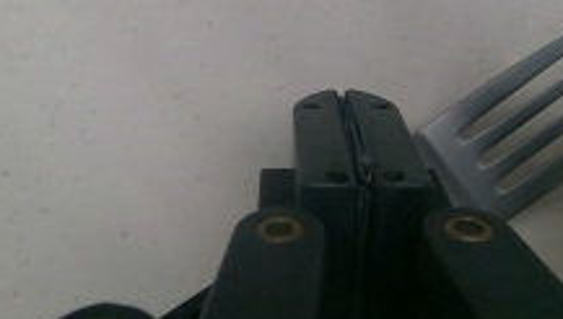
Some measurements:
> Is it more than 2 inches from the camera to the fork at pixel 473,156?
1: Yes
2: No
1
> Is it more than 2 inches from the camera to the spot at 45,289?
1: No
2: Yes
2
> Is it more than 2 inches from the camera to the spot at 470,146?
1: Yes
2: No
1
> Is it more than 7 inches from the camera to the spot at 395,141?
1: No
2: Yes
1
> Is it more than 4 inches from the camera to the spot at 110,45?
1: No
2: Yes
2
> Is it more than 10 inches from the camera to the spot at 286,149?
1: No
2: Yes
1
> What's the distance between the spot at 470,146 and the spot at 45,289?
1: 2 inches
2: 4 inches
2
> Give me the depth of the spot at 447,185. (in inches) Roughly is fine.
4 inches.
